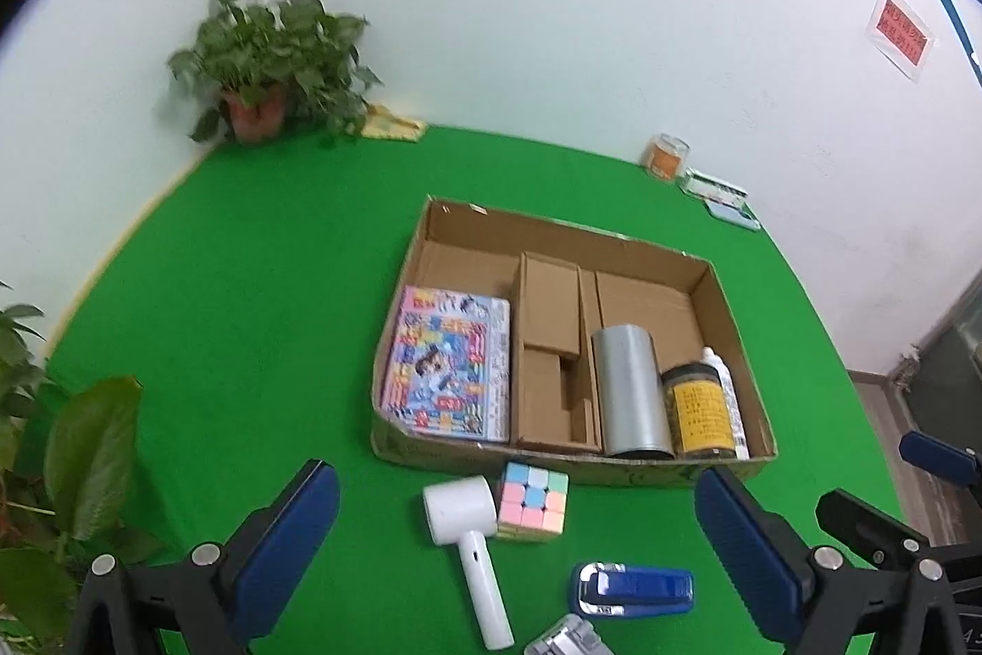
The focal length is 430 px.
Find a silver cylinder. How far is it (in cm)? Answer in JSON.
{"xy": [634, 416], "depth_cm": 36.4}
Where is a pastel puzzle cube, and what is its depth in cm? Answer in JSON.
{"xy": [530, 494], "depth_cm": 32.6}
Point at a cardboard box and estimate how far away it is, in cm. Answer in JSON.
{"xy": [464, 247], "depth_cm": 57.4}
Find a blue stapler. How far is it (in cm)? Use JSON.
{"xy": [603, 588], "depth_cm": 31.7}
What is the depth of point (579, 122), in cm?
87.8
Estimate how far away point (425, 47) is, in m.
0.74
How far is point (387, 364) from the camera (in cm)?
38.4
